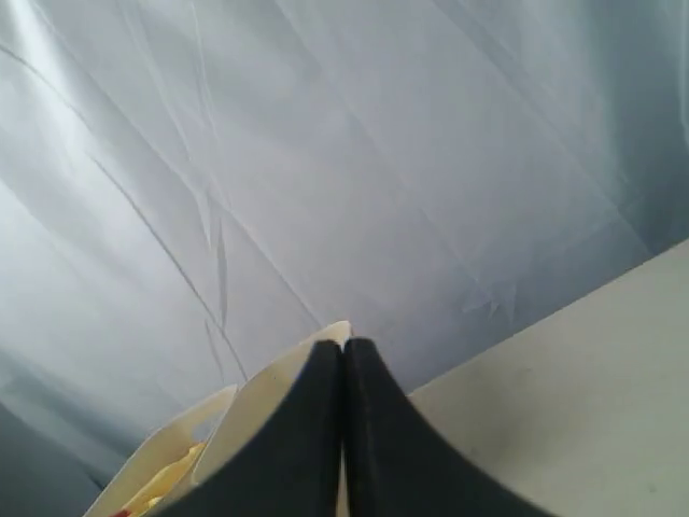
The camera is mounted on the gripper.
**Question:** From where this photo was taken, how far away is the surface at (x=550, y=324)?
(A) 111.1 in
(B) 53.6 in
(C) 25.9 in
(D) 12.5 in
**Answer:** (C)

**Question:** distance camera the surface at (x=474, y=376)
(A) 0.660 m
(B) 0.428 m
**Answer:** (A)

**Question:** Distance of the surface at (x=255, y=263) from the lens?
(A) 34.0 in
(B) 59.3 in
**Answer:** (A)

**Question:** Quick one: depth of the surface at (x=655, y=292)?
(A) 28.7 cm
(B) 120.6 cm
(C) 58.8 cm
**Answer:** (C)

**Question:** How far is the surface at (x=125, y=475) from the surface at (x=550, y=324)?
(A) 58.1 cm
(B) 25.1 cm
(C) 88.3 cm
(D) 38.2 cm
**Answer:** (A)

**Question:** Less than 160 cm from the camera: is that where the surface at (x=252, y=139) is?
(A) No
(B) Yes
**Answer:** (B)

